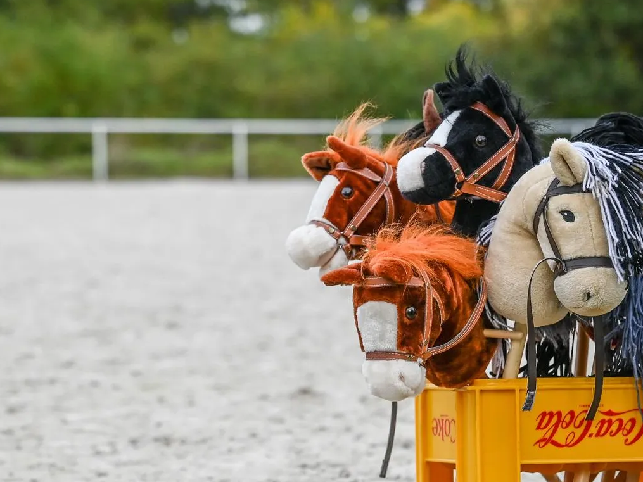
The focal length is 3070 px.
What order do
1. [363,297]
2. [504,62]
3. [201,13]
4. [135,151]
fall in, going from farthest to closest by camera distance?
[201,13] > [504,62] > [135,151] > [363,297]

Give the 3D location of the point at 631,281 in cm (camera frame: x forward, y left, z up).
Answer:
(665, -67, -9)

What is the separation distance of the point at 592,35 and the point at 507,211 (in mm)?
43933

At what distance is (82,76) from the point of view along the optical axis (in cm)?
4880

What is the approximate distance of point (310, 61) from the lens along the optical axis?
51.3 m

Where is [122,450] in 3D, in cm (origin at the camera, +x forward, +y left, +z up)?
(1136, 74, -77)

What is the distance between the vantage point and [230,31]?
199 ft

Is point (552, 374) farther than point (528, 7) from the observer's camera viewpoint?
No

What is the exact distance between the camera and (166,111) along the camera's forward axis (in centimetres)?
5080

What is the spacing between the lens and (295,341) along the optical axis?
16.7 metres

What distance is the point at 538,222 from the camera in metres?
6.50

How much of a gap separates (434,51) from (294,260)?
44.8 m

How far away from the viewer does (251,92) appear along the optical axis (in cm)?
5062

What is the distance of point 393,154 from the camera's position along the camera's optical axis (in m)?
7.26

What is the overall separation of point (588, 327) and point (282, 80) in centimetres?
4371

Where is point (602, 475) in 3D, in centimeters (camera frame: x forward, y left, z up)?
(778, -71, -60)

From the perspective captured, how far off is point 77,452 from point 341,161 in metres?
4.29

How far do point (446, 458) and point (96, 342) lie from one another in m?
9.67

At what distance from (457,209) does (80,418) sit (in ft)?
18.6

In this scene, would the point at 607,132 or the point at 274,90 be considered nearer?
the point at 607,132

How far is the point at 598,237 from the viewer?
645 cm

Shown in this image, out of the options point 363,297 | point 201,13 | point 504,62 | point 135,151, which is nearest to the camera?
point 363,297

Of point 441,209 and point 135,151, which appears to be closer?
point 441,209
